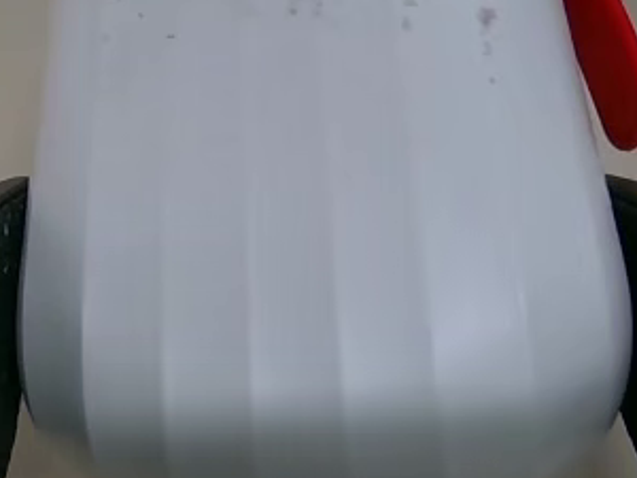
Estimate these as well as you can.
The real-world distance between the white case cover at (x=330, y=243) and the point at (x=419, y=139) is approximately 1.3 cm.
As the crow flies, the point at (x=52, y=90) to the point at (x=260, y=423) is 4.4 cm.
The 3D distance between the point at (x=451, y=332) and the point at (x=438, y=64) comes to 2.6 cm.
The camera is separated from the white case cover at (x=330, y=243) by 7.5 cm.
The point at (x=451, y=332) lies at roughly 7.2 cm from the camera.
